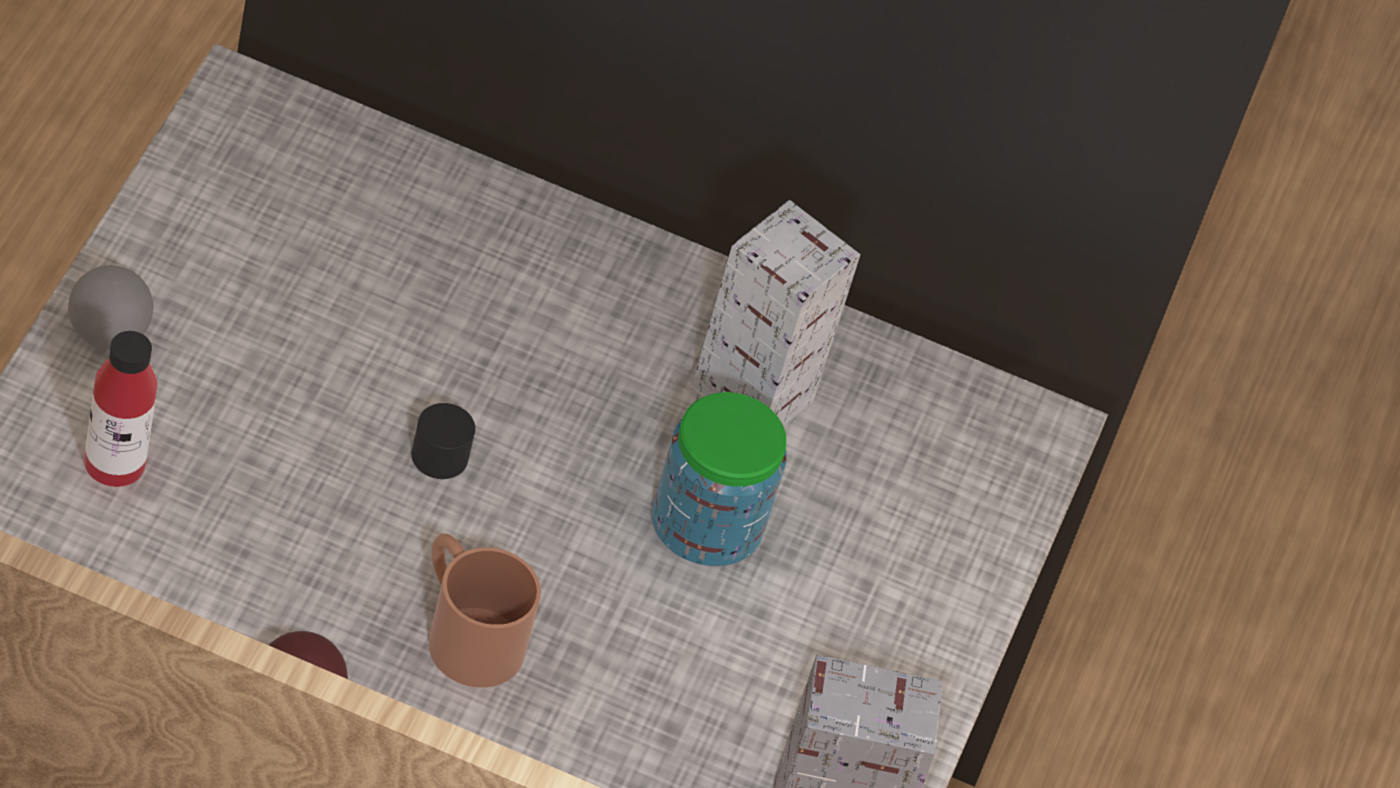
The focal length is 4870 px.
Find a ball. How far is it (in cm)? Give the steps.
Pixel: (109, 305)
Opposite edges: (71, 322), (148, 288)
Apparent span = sqrt((148 - 71)^2 + (322 - 288)^2) = 84 px
True span: about 6.3 cm
Distance = focal length * true span / apparent span = 4870 * 6.3 / 84 = 365.2 cm
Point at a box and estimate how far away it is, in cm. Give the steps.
Pixel: (777, 313)
Opposite edges: (719, 292), (835, 329)
Apparent span = sqrt((835 - 719)^2 + (329 - 292)^2) = 122 px
True span: about 9.6 cm
Distance = focal length * true span / apparent span = 4870 * 9.6 / 122 = 383.2 cm
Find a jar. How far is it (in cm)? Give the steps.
Pixel: (720, 479)
Opposite edges: (697, 562), (744, 395)
Apparent span = sqrt((744 - 697)^2 + (562 - 395)^2) = 173 px
True span: about 13.3 cm
Distance = focal length * true span / apparent span = 4870 * 13.3 / 173 = 374.4 cm
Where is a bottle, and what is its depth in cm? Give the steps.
Pixel: (121, 412)
Opposite edges: (91, 404), (153, 413)
Apparent span = sqrt((153 - 91)^2 + (413 - 404)^2) = 63 px
True span: about 4.6 cm
Distance = focal length * true span / apparent span = 4870 * 4.6 / 63 = 355.6 cm
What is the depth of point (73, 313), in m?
3.665
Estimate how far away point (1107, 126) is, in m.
3.748
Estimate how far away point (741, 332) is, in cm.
368.6
